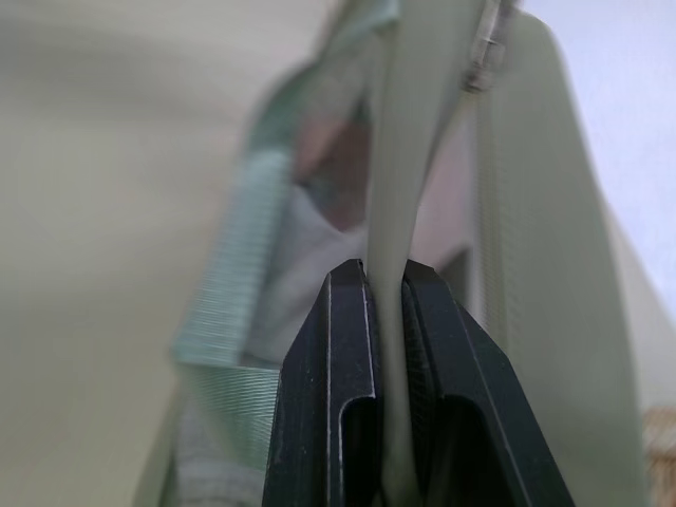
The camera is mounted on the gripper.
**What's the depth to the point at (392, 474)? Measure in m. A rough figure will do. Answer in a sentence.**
The point at (392, 474) sits 0.06 m from the camera.

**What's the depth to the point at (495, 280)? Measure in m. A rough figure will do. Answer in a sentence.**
The point at (495, 280) sits 0.10 m from the camera.

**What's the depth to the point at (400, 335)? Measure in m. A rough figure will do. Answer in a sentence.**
The point at (400, 335) sits 0.07 m from the camera.

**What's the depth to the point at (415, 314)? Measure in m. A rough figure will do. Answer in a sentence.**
The point at (415, 314) sits 0.07 m from the camera.

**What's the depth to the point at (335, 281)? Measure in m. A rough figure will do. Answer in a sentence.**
The point at (335, 281) sits 0.07 m from the camera.

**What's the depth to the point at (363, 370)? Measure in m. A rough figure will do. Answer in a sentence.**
The point at (363, 370) sits 0.06 m from the camera.

